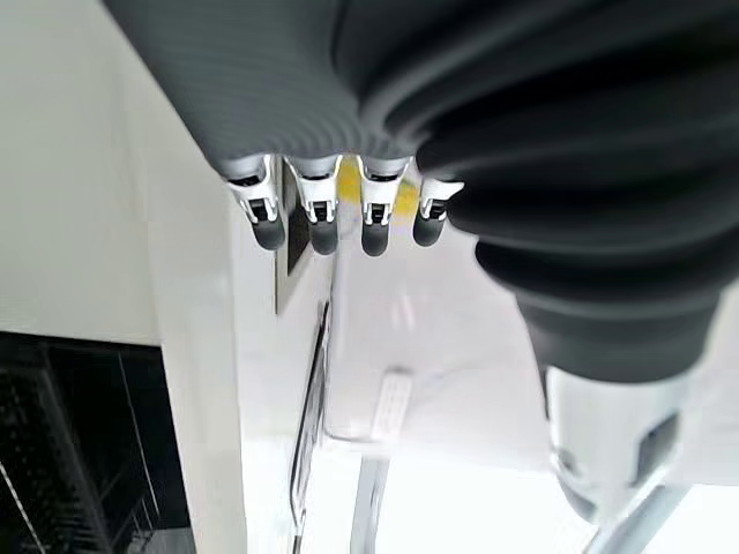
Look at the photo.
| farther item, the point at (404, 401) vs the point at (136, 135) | point at (404, 401) |
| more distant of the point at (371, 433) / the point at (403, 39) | point at (371, 433) |
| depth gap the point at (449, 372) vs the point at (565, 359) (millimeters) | 813 |
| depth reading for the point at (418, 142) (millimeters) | 70 |
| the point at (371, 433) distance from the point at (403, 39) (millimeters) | 1016 |
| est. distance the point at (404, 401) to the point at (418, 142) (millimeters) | 914 |
